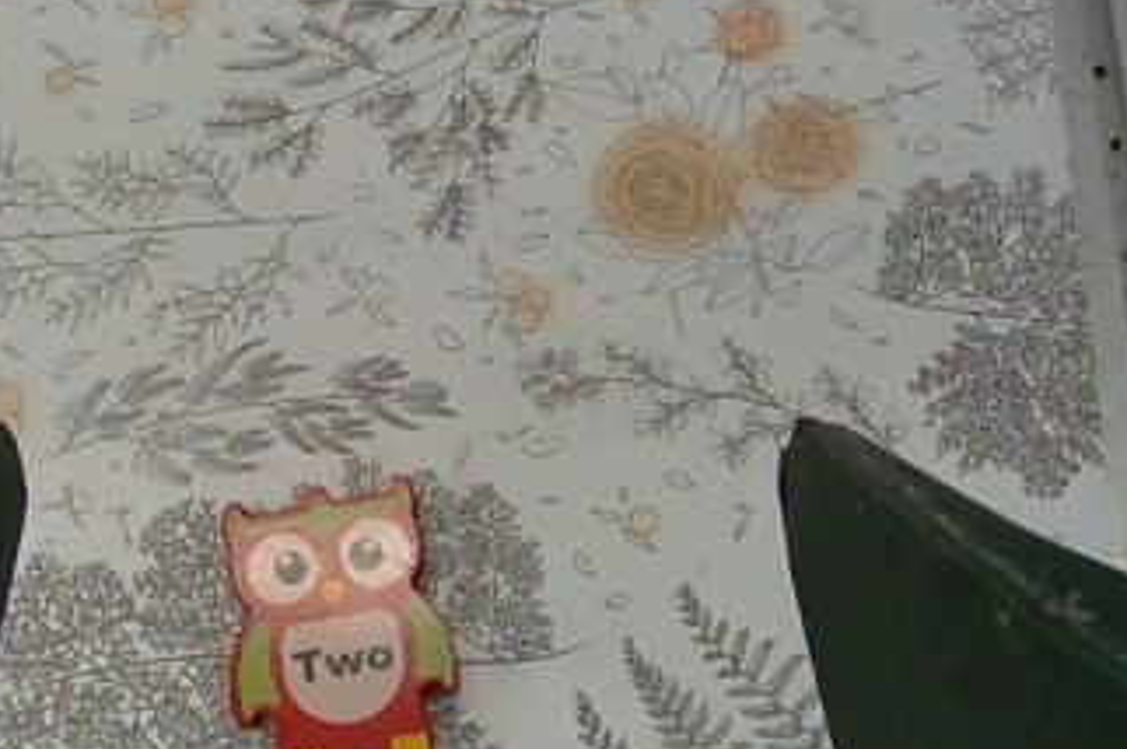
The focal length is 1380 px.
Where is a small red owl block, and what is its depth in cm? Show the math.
Location: (344, 656)
Edges: (236, 652), (440, 618)
Size in the image = √((440 - 236)² + (652 - 618)²) = 207 px
True size ≈ 5.0 cm
Depth = focal length × true size / size in the image = 1380 × 5.0 / 207 = 33.3 cm
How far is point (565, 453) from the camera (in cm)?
36.1
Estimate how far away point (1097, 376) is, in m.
0.36
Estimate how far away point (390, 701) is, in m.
0.33
